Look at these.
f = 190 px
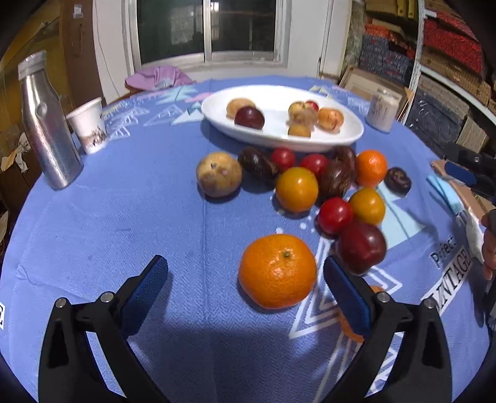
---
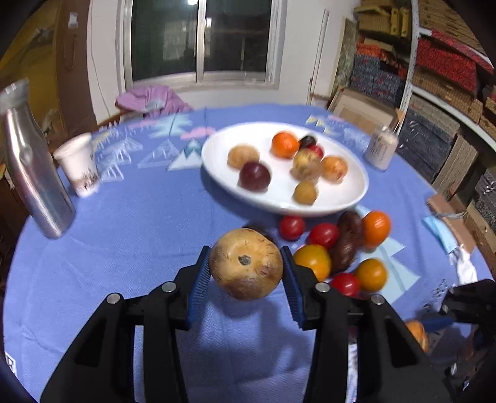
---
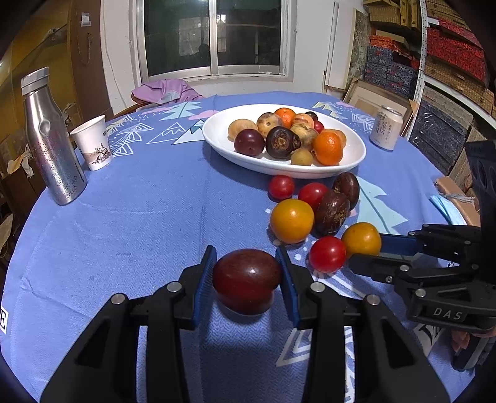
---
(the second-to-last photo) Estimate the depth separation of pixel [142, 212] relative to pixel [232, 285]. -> Around 11.8 centimeters deeper.
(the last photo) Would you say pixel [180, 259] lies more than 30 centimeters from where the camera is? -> No.
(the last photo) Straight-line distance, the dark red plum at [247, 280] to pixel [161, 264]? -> I get 9.6 centimeters.
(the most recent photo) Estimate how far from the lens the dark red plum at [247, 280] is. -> The camera is 9.0 centimeters from the dark red plum at [247, 280].
